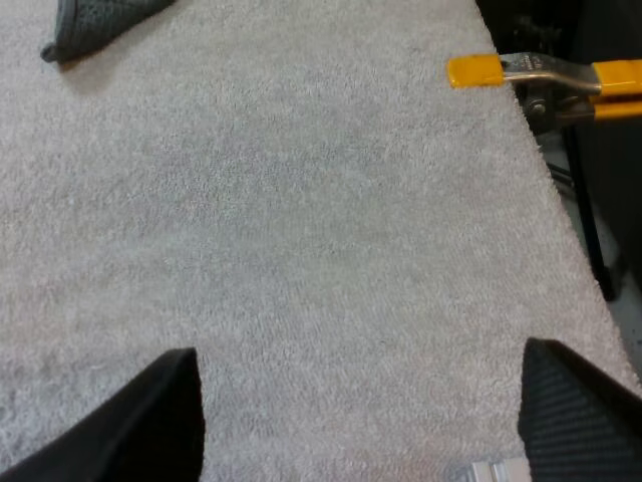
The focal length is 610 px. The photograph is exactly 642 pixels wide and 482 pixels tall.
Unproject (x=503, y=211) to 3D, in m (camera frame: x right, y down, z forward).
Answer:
(0.098, -0.022, 0.344)

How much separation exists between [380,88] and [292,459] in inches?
9.83

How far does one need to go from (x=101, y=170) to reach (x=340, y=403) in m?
0.217

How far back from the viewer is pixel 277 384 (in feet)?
0.962

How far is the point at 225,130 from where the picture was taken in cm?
39.9

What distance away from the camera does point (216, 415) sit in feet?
0.941

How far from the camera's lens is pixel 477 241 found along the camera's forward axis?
13.11 inches

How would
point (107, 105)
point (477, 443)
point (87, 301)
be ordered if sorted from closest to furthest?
point (477, 443) < point (87, 301) < point (107, 105)

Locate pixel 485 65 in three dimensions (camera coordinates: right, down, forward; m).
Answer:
(0.105, -0.124, 0.414)

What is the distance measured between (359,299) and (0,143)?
0.882 ft

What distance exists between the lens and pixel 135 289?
33.2 cm

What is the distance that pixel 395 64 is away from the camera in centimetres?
42.5

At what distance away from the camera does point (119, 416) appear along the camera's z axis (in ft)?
0.275

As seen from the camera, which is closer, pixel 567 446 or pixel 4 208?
pixel 567 446

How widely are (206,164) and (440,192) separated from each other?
14.6 cm

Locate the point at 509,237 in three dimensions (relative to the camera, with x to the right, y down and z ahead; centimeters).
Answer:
(9.8, -0.7, 33.3)

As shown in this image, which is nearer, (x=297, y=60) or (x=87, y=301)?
(x=87, y=301)

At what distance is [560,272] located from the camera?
319 millimetres

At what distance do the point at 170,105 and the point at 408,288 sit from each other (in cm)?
21.4

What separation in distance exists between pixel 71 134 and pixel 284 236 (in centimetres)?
17.3

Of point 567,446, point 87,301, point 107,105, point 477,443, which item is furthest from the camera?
point 107,105

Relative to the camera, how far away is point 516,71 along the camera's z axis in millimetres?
414

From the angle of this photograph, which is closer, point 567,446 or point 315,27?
point 567,446
